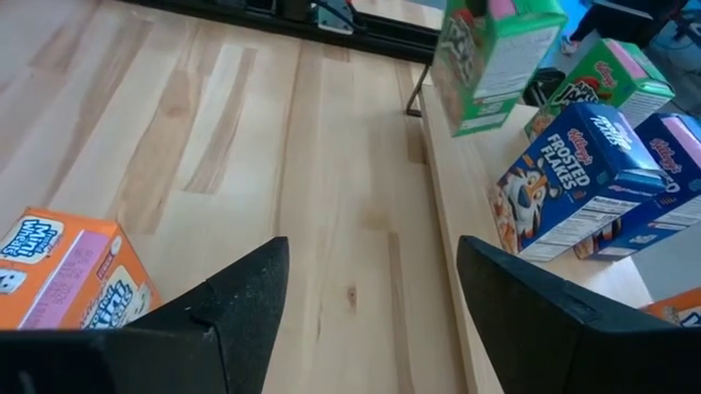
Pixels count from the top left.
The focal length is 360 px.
To point the jaws dead-on at the orange cereal box at x=677, y=310, how much should they move horizontally and vertically in the gripper frame? Right by 21.4 centimetres / down by 10.4 centimetres.
Give the horizontal offset in the image from the fingertips to the green box at x=615, y=78. Right by 22.9 centimetres.
Which way should the end effector shift to line up with the blue cereal box at x=585, y=174, left or right? Right.
After going 26 centimetres forward, am I still short of the blue cereal box at x=585, y=174? (Y/N) N.
how far away is the orange cereal box at x=677, y=310 from the camera in this shot 24.1 centimetres.
